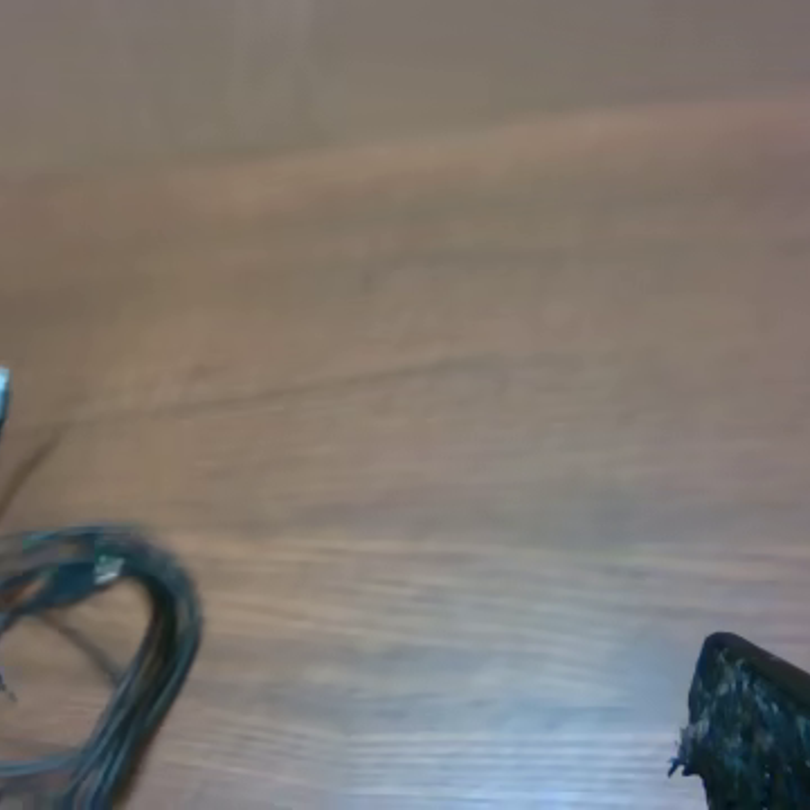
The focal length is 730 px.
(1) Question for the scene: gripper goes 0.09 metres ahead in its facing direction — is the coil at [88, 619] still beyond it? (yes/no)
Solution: yes
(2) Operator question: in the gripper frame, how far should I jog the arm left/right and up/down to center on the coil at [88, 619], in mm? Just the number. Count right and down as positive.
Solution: (-131, 187)
